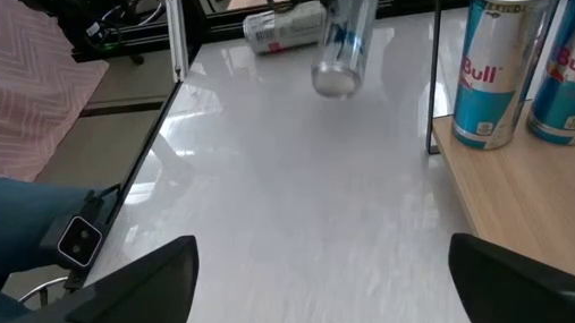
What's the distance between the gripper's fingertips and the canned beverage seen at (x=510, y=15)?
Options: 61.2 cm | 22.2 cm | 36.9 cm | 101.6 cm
22.2 cm
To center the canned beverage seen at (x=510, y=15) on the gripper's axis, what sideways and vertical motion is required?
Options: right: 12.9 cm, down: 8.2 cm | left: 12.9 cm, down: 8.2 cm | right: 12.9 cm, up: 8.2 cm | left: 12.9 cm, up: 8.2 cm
right: 12.9 cm, up: 8.2 cm
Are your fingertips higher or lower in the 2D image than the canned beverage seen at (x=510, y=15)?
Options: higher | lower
lower
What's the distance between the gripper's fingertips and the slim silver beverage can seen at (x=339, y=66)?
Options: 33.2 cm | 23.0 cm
33.2 cm
